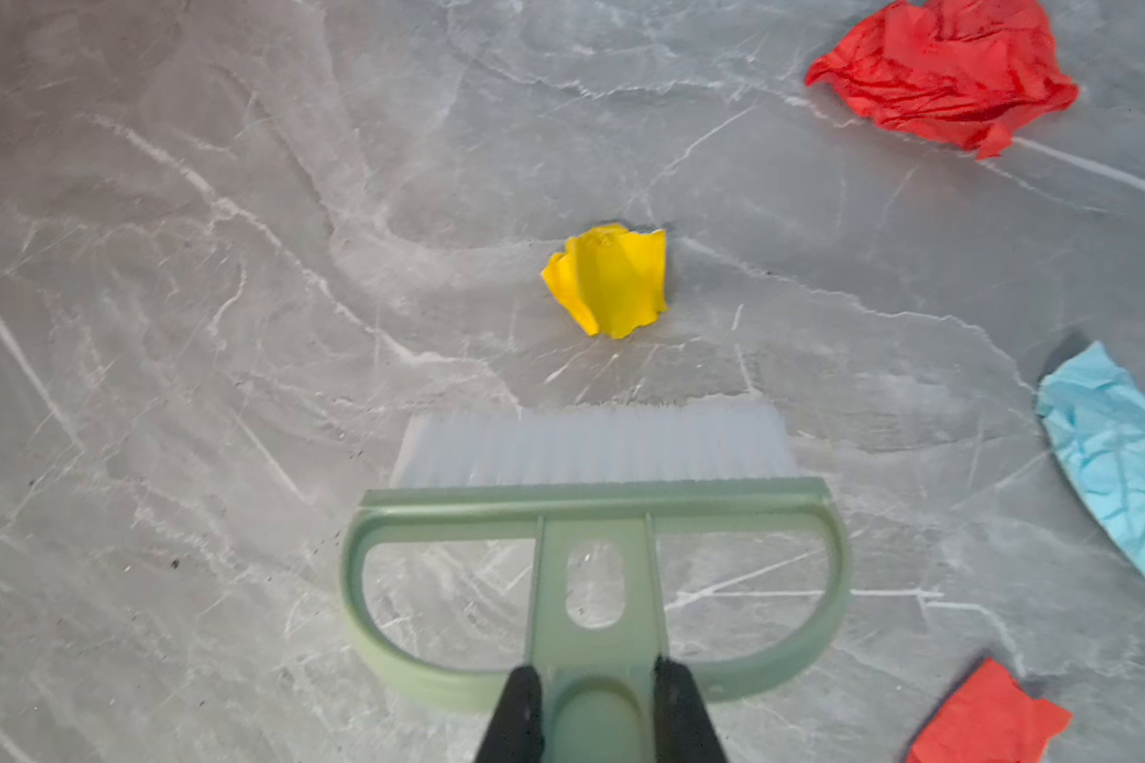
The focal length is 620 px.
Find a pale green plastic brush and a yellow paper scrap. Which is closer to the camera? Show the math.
Pale green plastic brush: pixel (592, 502), depth ≈ 11.3 cm
Yellow paper scrap: pixel (604, 277), depth ≈ 27.9 cm
Comparison: 11.3 < 27.9
Closer to the camera: pale green plastic brush
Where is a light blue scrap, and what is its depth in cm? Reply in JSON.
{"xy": [1129, 452], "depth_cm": 22.6}
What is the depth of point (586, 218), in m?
0.306
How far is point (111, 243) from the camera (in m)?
0.348
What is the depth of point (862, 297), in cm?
27.3
